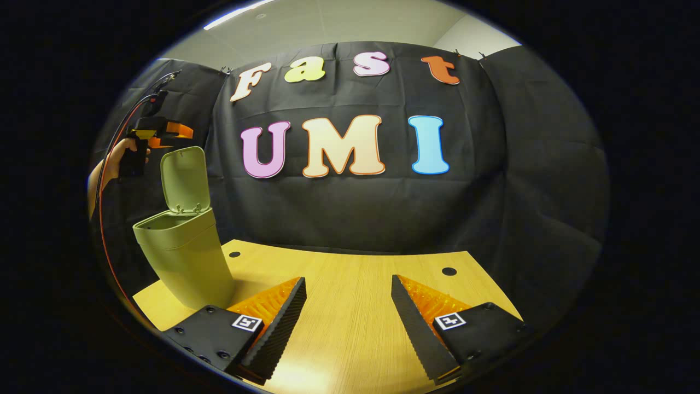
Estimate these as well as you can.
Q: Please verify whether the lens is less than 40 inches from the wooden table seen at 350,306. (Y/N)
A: Y
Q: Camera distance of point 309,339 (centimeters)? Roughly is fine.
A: 29 centimeters
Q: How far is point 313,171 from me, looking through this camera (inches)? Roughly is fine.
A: 30 inches
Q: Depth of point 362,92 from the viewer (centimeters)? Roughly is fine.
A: 66 centimeters
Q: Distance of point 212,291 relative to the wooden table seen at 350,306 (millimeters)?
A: 353 millimeters
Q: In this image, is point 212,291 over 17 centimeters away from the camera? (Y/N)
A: Y
